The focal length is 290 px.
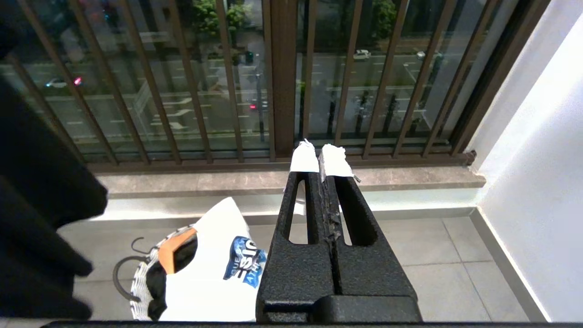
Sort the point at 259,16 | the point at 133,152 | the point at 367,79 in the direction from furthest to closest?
the point at 133,152
the point at 367,79
the point at 259,16

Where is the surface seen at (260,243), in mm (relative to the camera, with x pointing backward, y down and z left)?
(-1269, 344, 141)

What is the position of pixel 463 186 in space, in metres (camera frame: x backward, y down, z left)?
(-1.173, 0.095, -0.681)

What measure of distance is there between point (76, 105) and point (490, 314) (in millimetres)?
1647

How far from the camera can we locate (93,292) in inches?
44.24

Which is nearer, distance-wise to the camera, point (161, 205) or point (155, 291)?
point (155, 291)

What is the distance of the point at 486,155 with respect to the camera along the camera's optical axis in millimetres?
1104

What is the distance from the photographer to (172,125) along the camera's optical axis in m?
1.083

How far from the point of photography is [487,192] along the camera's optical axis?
122.6 cm

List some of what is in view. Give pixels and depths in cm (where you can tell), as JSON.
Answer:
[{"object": "white garment", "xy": [205, 273], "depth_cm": 84.8}, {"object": "black hook", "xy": [116, 274]}, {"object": "orange hanger", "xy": [175, 248]}, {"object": "laundry basket", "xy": [137, 283], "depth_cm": 85.4}]

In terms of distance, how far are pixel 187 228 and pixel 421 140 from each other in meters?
0.949

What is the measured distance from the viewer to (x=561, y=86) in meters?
0.876

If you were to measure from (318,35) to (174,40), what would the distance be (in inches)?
16.52

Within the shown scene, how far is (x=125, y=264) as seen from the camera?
46.71 inches

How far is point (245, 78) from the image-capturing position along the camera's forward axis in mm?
964

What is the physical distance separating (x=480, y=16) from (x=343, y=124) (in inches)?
20.53

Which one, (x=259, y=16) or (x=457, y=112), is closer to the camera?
(x=259, y=16)

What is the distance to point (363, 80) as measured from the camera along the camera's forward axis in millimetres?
978
